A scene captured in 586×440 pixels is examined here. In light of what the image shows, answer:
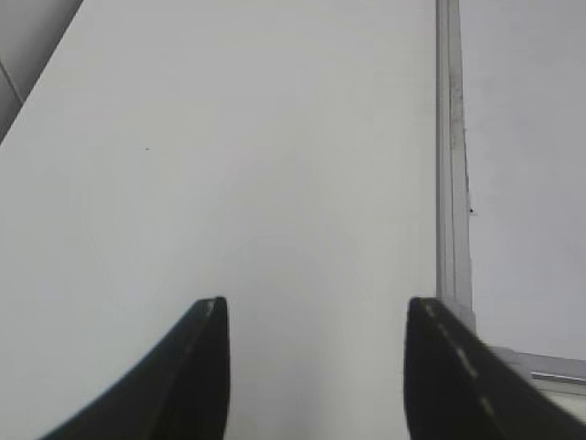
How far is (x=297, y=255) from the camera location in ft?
1.345

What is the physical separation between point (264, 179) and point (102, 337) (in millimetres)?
159

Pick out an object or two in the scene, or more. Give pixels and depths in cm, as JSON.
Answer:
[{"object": "white table", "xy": [249, 132], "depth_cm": 47.7}]

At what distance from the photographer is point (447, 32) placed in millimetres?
538

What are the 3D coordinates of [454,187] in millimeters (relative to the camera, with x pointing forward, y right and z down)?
(436, 119, -24)

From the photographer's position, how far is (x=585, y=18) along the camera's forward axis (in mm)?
546

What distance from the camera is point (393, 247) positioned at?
1.357ft

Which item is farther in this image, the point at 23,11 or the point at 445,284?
the point at 23,11

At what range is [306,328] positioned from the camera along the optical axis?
379mm

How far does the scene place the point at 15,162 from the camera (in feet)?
1.514

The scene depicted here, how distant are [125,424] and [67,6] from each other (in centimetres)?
60.3

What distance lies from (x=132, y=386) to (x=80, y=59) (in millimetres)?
503

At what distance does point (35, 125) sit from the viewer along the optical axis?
0.484 m

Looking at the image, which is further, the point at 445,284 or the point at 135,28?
the point at 135,28

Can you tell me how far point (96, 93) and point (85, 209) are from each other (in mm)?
124

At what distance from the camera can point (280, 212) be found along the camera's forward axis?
0.431 meters

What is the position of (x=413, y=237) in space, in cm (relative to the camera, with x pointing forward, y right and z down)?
(41.8, 8.5, 1.2)

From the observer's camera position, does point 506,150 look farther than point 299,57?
No
